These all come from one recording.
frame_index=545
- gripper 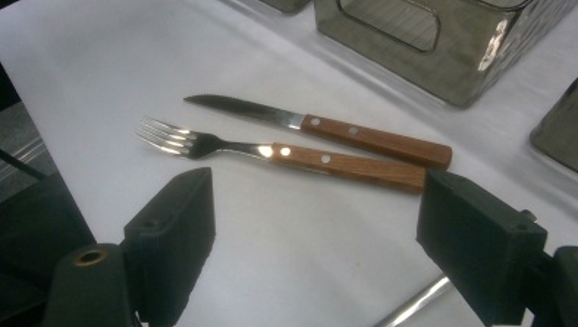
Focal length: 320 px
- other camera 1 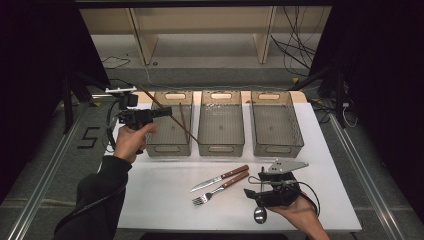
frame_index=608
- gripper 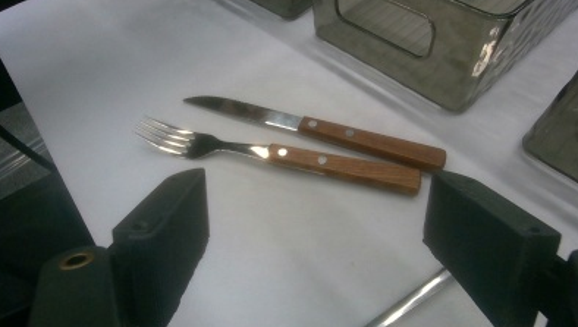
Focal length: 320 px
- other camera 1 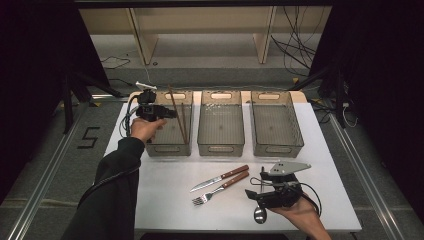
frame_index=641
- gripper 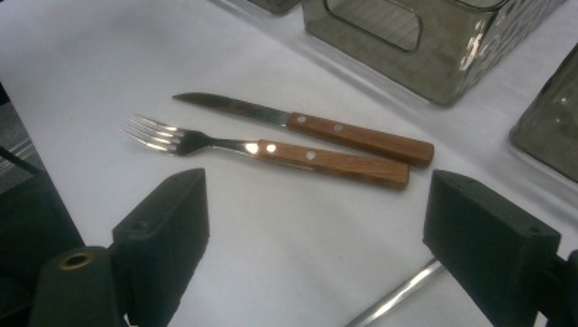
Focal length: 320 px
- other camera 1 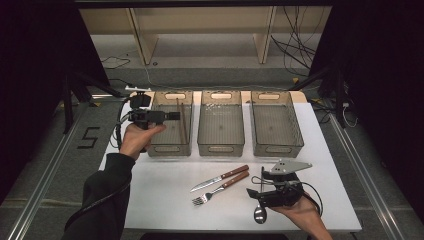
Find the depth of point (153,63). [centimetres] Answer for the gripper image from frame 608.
Approximately 30.3 centimetres

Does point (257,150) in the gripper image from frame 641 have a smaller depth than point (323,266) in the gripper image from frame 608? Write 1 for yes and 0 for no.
0

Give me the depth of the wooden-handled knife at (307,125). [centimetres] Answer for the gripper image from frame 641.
Approximately 22.2 centimetres

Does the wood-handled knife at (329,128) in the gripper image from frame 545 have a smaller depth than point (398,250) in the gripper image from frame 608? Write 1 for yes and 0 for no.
0

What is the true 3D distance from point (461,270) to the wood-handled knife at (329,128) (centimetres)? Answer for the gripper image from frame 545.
Approximately 14.7 centimetres

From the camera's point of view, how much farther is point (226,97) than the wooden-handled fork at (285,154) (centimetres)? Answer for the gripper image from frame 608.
Approximately 5.4 centimetres

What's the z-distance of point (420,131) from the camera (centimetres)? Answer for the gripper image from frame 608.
Approximately 22.2 centimetres

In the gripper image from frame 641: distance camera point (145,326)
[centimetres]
Approximately 6.7 centimetres

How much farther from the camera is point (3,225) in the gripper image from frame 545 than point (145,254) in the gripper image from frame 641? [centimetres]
22.6 centimetres

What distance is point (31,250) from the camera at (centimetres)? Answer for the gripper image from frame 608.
Approximately 25.7 centimetres

